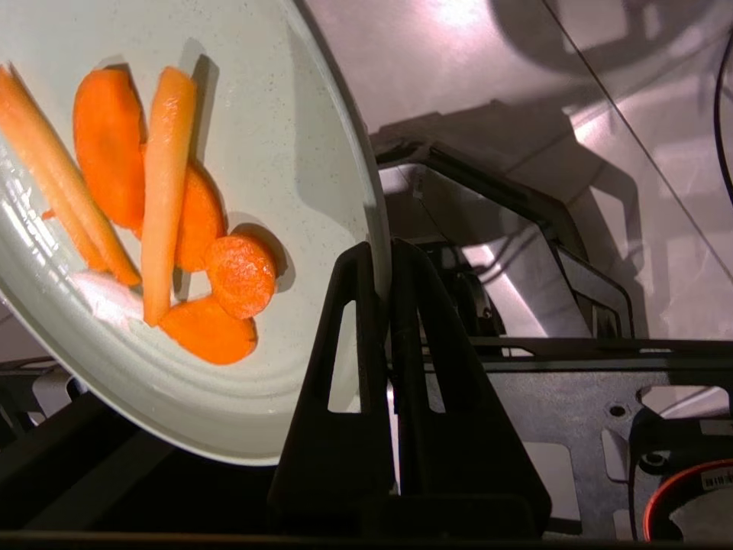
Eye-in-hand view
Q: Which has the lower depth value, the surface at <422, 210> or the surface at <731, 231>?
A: the surface at <422, 210>
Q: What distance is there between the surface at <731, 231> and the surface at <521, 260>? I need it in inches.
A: 15.0 inches
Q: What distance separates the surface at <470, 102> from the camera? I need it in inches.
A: 29.2 inches
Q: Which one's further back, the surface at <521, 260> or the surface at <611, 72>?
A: the surface at <611, 72>
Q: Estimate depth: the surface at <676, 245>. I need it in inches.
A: 29.7 inches
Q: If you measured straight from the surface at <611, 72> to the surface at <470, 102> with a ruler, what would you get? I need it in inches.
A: 7.3 inches
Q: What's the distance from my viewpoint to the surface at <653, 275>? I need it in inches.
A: 31.1 inches
